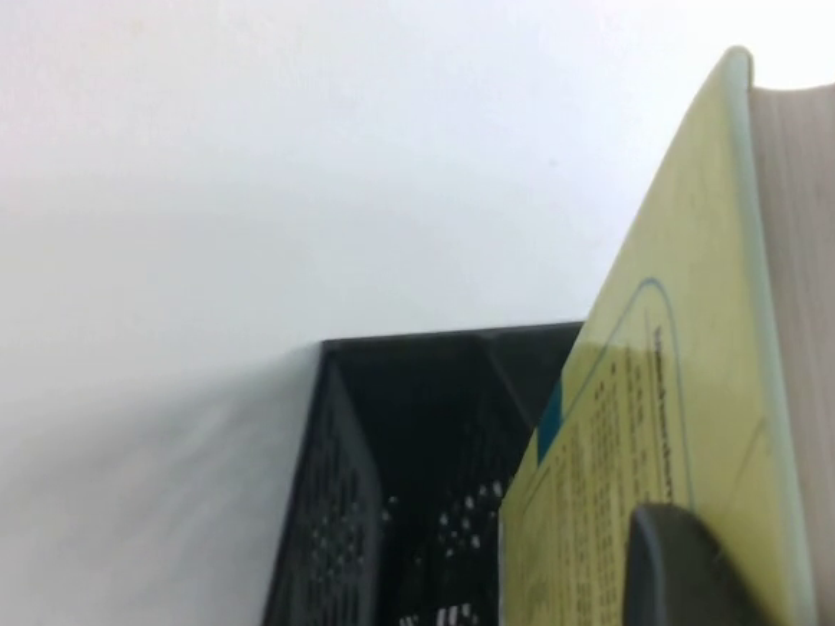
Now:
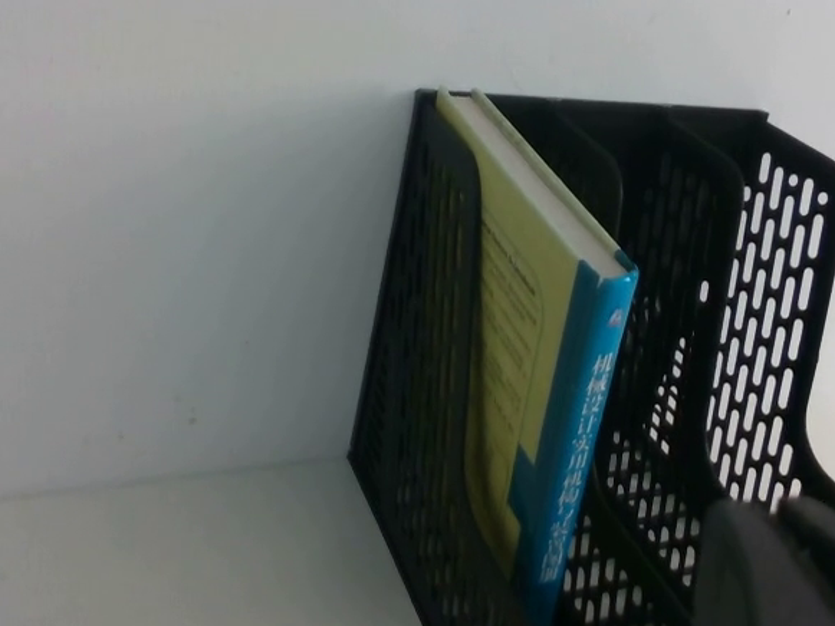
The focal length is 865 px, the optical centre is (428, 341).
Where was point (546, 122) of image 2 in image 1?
[462, 358]
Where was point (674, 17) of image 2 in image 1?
[611, 247]
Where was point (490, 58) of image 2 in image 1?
[399, 301]
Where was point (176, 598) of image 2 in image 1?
out of view
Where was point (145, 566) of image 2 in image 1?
out of view
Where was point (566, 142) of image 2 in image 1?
[482, 384]
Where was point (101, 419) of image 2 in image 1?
out of view
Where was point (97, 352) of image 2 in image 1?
out of view
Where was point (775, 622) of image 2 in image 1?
on the gripper
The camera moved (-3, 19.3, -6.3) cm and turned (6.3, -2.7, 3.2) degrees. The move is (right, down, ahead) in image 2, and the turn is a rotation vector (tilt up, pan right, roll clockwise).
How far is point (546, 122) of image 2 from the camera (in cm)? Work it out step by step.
Match in image 1: (462, 358)
Lens distortion: small
With the camera's turn undone = (462, 358) rotated by (-6.3, 2.7, -3.2) degrees = (507, 451)
Disparity in y = 451 - 122 = 329 px
Pixels from centre = 451 - 341 = 110 px
Depth = (focal length * move down - pixels from centre * move ahead) / disparity = (865 * 19.3 - 110 * (-6.3)) / 329 = (16694.5 - (-693)) / 329 = 17387.5 / 329 = 52.8 cm
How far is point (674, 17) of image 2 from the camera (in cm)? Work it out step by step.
Match in image 1: (611, 247)
Lens distortion: small
With the camera's turn undone = (611, 247) rotated by (-6.3, 2.7, -3.2) degrees = (650, 331)
Disparity in y = 331 - 17 = 314 px
Pixels from centre = 331 - 341 = -10 px
Depth = (focal length * move down - pixels from centre * move ahead) / disparity = (865 * 19.3 - (-10) * (-6.3)) / 314 = (16694.5 - 63) / 314 = 16631.5 / 314 = 53.0 cm
